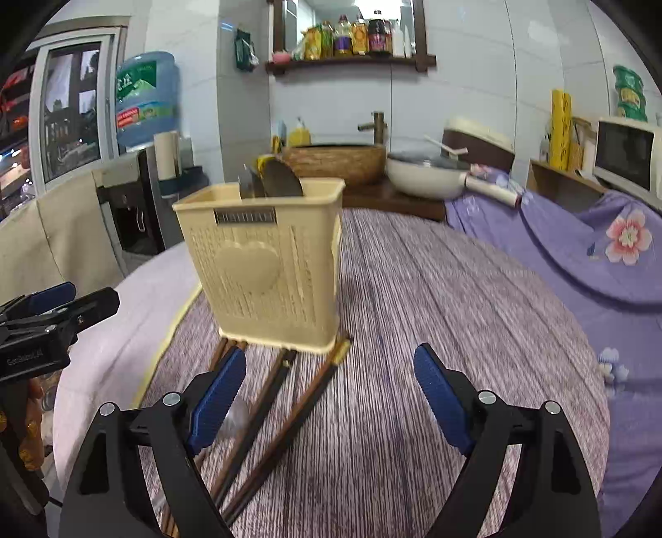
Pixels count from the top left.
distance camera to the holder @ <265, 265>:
19.6cm
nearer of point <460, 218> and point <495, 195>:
point <495, 195>
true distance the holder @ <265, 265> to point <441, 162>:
68.1cm
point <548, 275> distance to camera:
46.2cm
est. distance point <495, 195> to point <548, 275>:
25.7cm
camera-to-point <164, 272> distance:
38.7cm
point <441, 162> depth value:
64.9cm
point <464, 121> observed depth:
70.7cm
